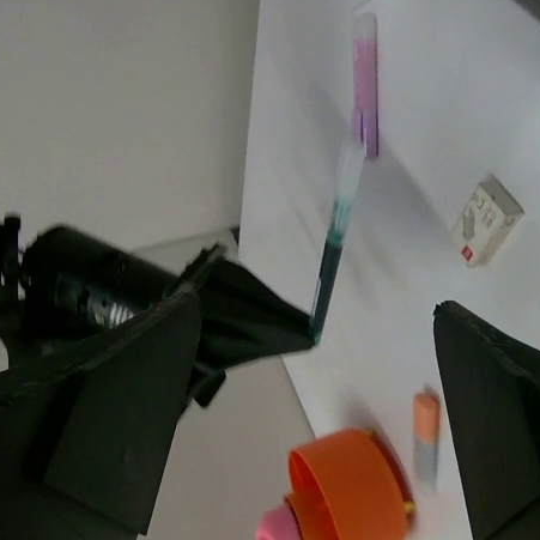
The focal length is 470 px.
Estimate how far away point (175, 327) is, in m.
0.13
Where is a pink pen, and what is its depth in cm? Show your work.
Pixel: (364, 25)
Opposite edges: (365, 13), (365, 153)
Size in pixels = 153 - 13 = 140 px
Real size: about 11.6 cm
Distance from the camera = focal length * real size / size in pixels = 470 * 11.6 / 140 = 38.9 cm
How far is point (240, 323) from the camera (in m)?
0.29
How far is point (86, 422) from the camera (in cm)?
8.2
